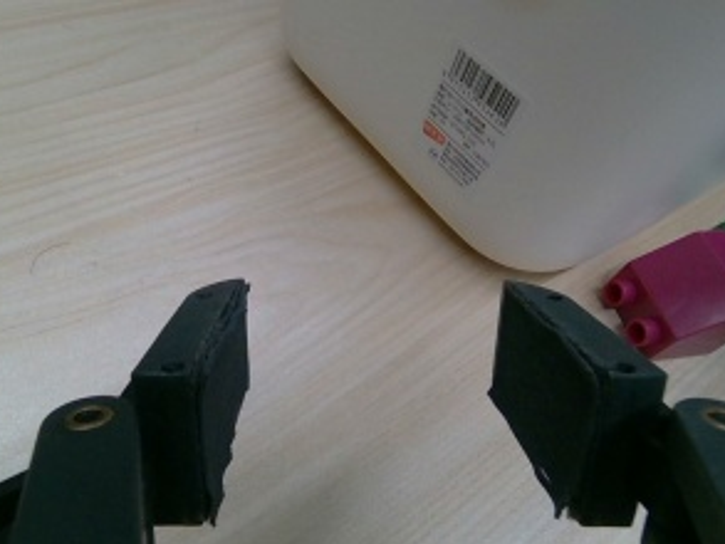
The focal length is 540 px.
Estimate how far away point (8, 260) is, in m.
0.159
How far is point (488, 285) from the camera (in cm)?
18.7
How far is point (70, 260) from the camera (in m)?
0.163
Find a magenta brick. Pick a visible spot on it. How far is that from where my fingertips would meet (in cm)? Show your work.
Where the fingertips would meet: pixel (377, 327), depth ≈ 11.2 cm
Magenta brick: pixel (691, 293), depth ≈ 17.0 cm
Ahead = object depth - fingertip depth = 17.0 - 11.2 = 5.8 cm
Right of the fingertips ≈ 10.6 cm
Down from the fingertips ≈ -0.7 cm
Total distance = sqrt(ahead^2 + right^2 + down^2) = sqrt(5.8^2 + 10.6^2 + (-0.7)^2) = 12.1 cm
